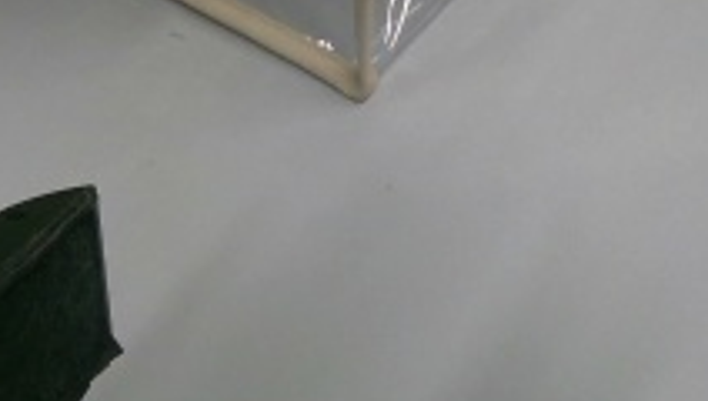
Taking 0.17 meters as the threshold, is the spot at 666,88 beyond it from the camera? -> Yes
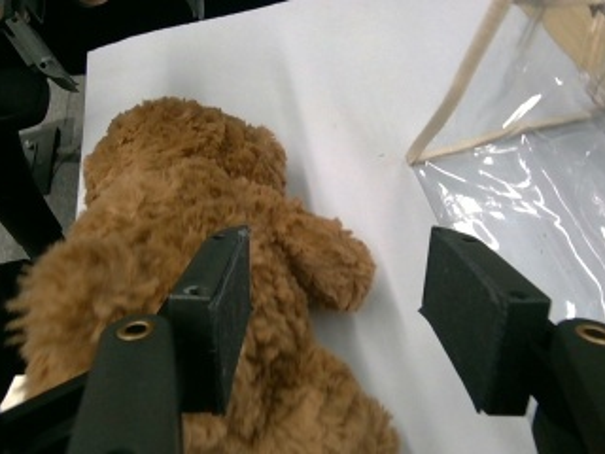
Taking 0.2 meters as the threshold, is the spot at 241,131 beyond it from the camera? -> Yes
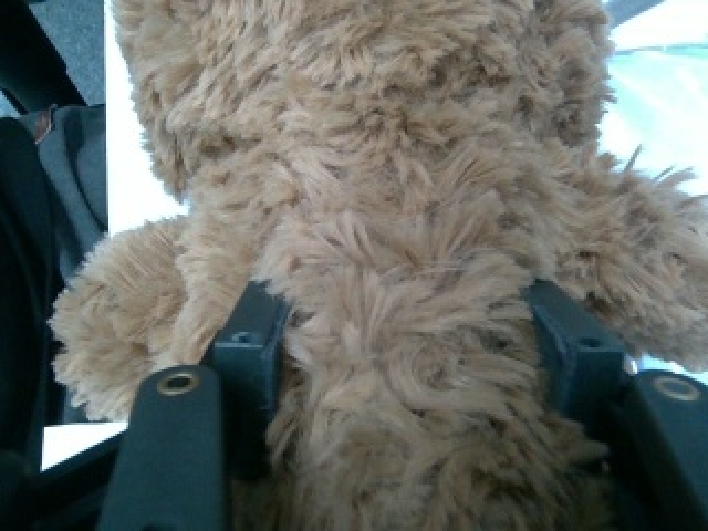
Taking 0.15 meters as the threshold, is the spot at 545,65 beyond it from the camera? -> No
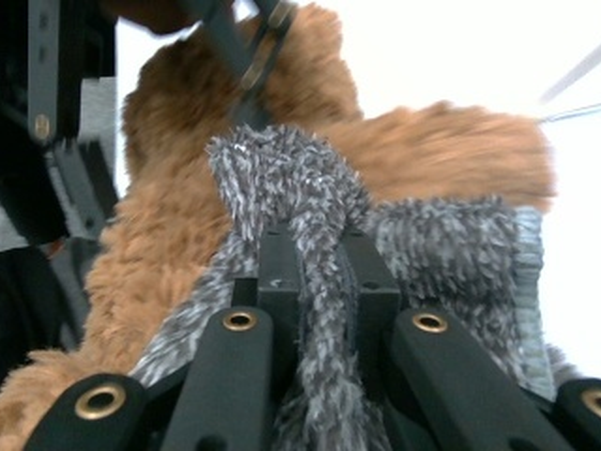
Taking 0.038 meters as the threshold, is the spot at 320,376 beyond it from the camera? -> Yes
